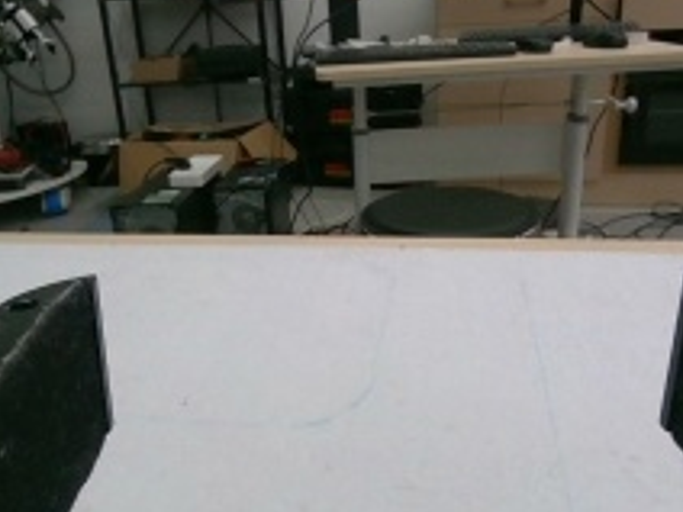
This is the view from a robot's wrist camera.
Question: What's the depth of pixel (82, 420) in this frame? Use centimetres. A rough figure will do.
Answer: Somewhere near 9 centimetres.

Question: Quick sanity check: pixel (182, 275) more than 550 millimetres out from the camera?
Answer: No.

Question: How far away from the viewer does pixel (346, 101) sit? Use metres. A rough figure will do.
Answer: Estimated at 2.91 metres.

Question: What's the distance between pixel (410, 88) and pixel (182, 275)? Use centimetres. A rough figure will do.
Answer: About 243 centimetres, straight-line.

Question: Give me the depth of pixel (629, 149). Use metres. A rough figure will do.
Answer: That's 2.59 metres.

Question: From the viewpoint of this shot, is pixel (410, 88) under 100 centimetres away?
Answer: No.

